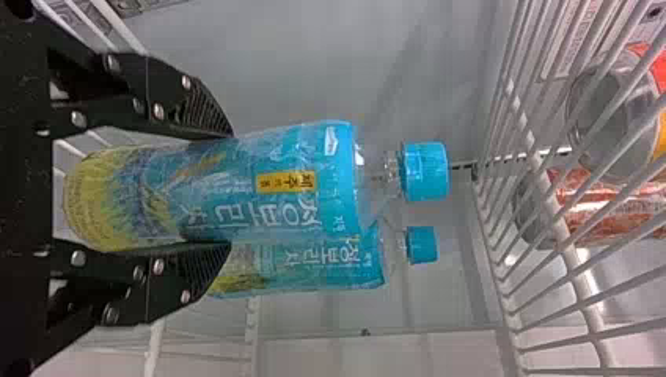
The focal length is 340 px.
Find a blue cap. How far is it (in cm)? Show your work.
Position in the image: (424, 162)
Opposite edges: (422, 144), (426, 200)
Apparent size = √((426 - 422)² + (200 - 144)²) = 56 px
Real size ≈ 3.0 cm
Depth = focal length × real size / apparent size = 340 × 3.0 / 56 = 18.2 cm
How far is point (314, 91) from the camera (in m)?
0.315
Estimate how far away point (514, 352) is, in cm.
32.9
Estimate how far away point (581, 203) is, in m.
0.243
